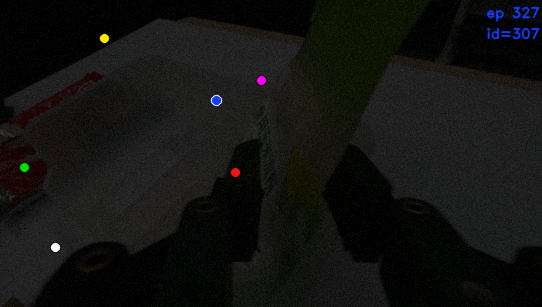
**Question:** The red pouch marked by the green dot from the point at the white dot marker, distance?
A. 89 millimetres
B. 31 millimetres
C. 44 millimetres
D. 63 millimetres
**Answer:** A

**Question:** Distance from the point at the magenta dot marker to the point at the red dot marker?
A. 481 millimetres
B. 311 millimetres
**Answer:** B

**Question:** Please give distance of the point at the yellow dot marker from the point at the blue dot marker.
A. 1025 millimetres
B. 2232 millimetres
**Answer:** A

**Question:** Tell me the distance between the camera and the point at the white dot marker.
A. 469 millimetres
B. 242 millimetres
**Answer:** B

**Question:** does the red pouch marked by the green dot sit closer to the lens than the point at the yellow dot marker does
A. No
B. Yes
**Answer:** B

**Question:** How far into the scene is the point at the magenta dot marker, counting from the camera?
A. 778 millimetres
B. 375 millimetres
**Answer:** B

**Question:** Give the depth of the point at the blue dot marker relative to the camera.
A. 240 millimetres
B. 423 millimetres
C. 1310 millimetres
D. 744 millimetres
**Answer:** A

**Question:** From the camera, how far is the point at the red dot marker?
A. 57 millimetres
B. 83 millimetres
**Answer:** B

